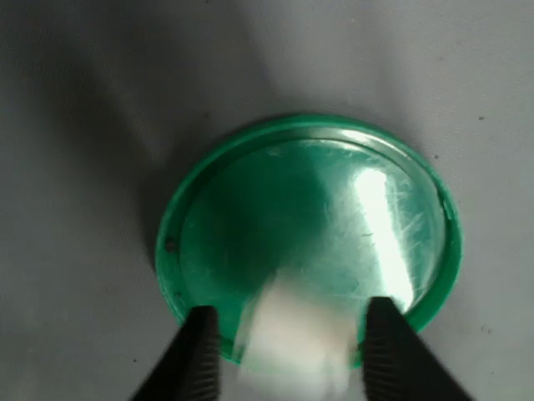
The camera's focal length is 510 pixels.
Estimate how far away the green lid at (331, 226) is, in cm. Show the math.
Real size: about 8.5 cm
Edges: (156, 257), (454, 205)
Size in pixels = sqrt((454 - 156)^2 + (257 - 205)^2) = 303 px
Depth = focal length * real size / size in pixels = 510 * 8.5 / 303 = 14.3 cm
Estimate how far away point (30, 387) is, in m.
0.174
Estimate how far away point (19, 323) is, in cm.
16.0
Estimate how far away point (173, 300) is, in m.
0.153
